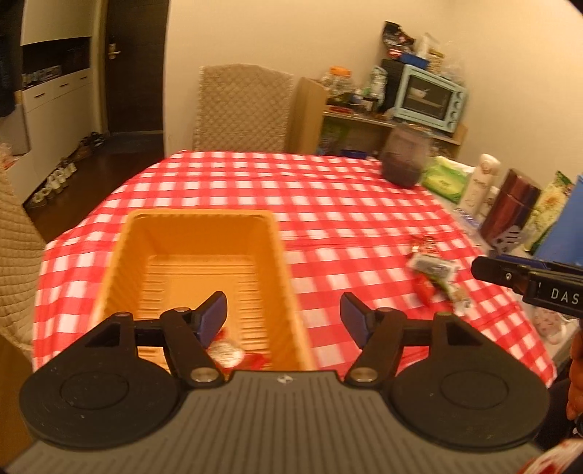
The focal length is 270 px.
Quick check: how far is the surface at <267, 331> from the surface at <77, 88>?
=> approximately 295.5 cm
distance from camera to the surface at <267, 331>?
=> approximately 30.5 cm
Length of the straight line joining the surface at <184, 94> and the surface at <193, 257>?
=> approximately 122.5 cm
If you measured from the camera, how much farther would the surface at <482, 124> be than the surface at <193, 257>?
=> approximately 71.0 cm
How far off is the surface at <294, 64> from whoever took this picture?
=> approximately 125.7 cm
